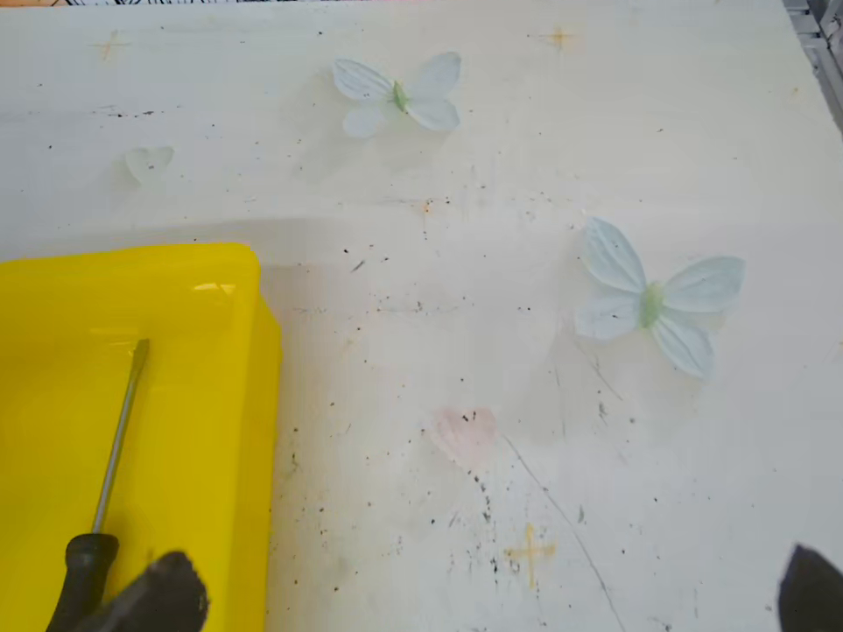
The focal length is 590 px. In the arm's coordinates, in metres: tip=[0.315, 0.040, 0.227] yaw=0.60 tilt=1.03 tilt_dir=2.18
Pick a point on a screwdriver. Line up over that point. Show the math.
Screwdriver: at (90, 550)
Going straight down, the gripper lands at: (486, 618)
Gap right in the picture ~ -0.189 m
Gap up in the picture ~ 0.028 m
Picture right, in the arm's axes = (cos(yaw), sin(yaw)) = (cos(0.60), sin(0.60)) = (0.825, 0.565)
Picture up, in the arm's axes = (-sin(yaw), cos(yaw)) = (-0.565, 0.825)
Move = gap right * picture right + gap up * picture up = -0.189 * (0.825, 0.565) + 0.028 * (-0.565, 0.825) = (-0.172, -0.084) m
Goal = tip + move = (0.315, 0.040) + (-0.172, -0.084) = (0.143, -0.044) m
Length of the move = sqrt((-0.172)**2 + (-0.084)**2) = 0.191 m
Lined up before moving (within 0.02 m)? 0.191 >= 0.02, so no
